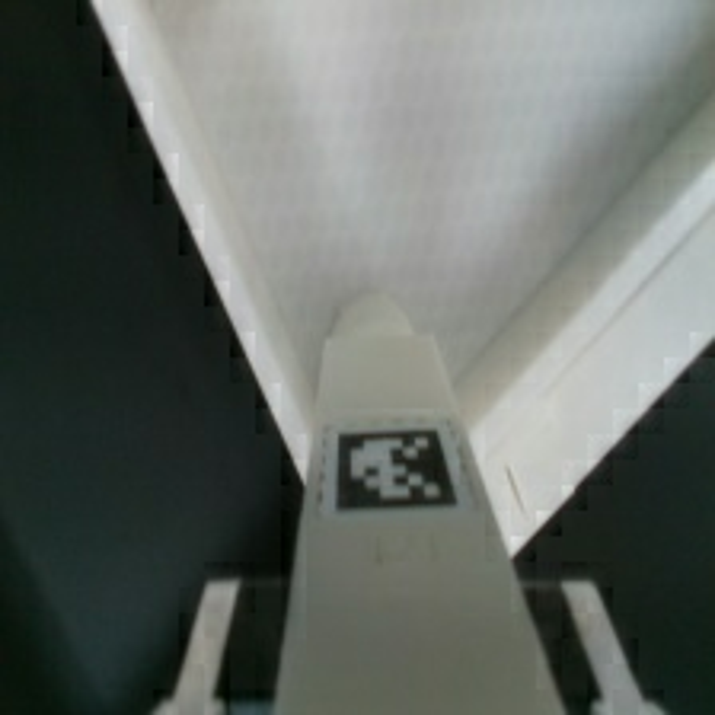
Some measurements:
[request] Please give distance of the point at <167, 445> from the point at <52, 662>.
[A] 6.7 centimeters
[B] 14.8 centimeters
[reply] [A] 6.7 centimeters
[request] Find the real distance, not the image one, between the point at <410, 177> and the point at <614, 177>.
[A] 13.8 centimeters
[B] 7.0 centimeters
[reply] [B] 7.0 centimeters
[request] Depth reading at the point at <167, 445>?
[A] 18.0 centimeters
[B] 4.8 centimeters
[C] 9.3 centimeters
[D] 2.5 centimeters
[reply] [A] 18.0 centimeters
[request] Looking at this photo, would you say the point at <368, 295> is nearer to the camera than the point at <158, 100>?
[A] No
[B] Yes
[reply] [A] No
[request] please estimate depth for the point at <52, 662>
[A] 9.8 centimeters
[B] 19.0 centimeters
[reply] [B] 19.0 centimeters
